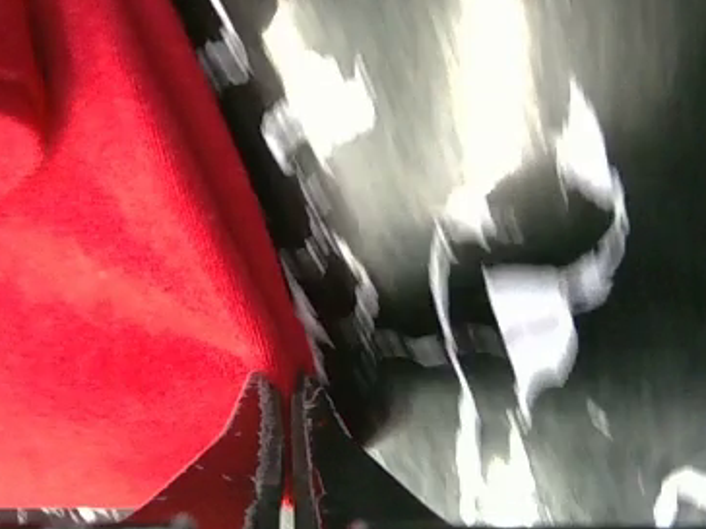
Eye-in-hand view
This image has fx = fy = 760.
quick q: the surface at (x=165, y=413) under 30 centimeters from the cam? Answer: yes
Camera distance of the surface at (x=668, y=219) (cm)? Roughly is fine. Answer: It's roughly 10 centimeters from the lens.
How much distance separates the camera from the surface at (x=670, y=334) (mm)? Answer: Roughly 109 millimeters.
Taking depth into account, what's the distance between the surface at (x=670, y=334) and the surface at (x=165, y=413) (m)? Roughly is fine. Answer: roughly 0.10 meters
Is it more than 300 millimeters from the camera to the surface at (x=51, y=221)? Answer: no
